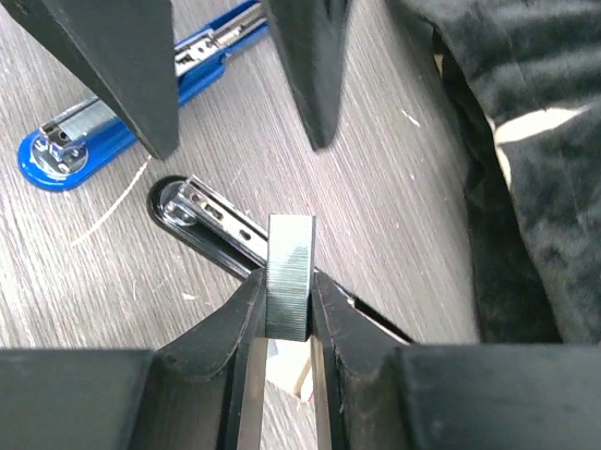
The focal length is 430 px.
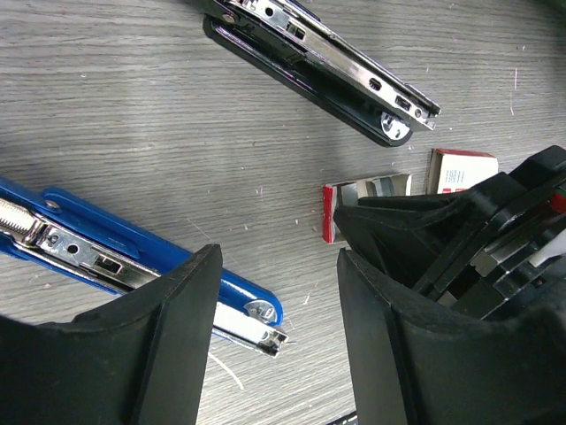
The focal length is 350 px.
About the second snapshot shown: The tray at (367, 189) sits 0.239 meters from the camera.
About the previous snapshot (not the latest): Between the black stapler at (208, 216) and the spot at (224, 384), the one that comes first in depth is the spot at (224, 384).
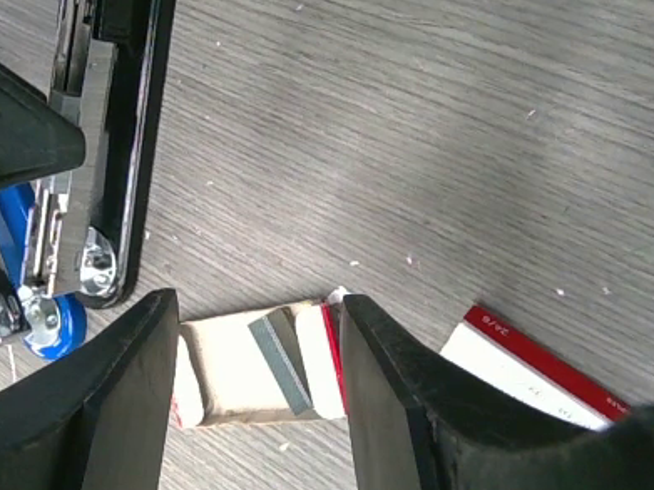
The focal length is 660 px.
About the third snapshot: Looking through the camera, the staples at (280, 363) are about 0.229 meters away.
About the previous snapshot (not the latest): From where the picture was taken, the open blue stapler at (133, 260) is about 0.159 meters away.
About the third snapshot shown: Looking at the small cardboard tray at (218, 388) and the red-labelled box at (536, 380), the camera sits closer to the red-labelled box.
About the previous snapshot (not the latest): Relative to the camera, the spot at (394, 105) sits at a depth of 0.204 meters.
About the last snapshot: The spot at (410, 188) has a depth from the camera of 0.207 meters.
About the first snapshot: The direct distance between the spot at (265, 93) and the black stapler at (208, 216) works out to 0.116 meters.
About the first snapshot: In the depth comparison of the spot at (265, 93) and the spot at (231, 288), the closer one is the spot at (231, 288).
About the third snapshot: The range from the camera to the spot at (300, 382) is 0.227 meters.
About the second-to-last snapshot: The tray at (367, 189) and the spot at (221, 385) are 0.162 meters apart.
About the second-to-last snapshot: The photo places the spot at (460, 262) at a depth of 0.136 meters.
